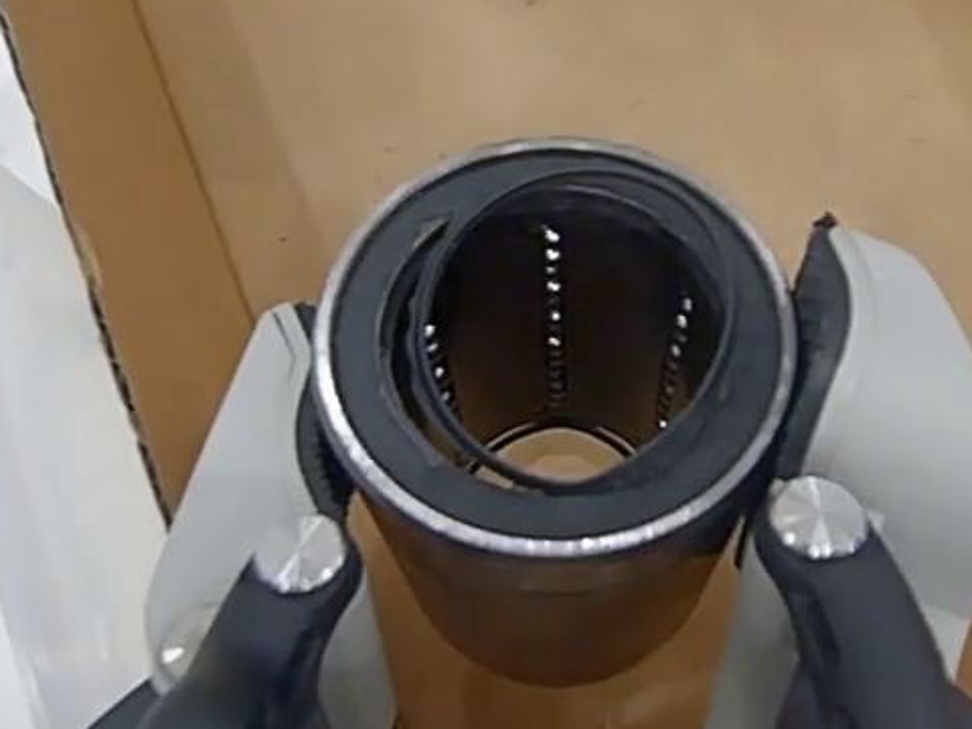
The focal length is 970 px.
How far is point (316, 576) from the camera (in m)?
0.09
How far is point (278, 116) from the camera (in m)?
0.21
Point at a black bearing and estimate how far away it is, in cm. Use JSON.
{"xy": [547, 602], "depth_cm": 10.4}
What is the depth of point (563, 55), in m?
0.21
